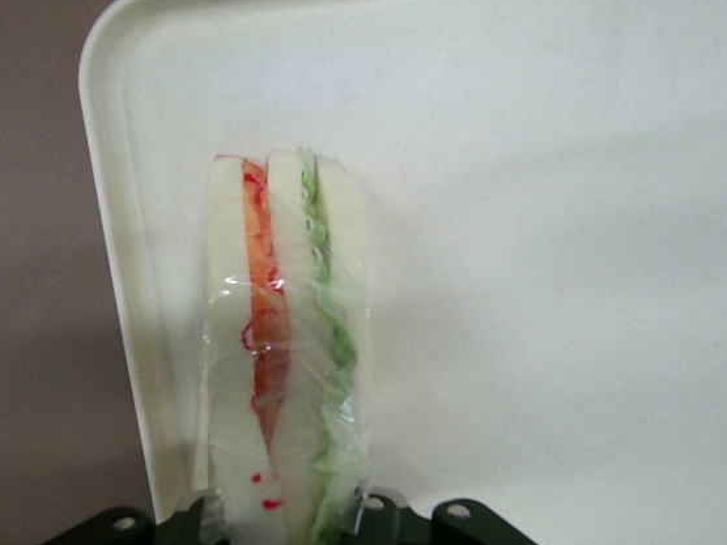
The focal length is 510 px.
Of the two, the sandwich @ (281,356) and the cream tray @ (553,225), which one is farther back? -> The cream tray.
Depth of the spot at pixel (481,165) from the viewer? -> 19.0 centimeters.
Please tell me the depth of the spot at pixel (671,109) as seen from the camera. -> 18.9 centimeters.
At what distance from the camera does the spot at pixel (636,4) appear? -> 18.5 centimeters.
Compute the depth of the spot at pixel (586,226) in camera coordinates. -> 19.3 centimeters.
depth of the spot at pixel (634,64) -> 18.7 centimeters.
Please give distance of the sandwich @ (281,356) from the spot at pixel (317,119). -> 9.9 centimeters.
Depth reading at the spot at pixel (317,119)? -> 18.8 centimeters.
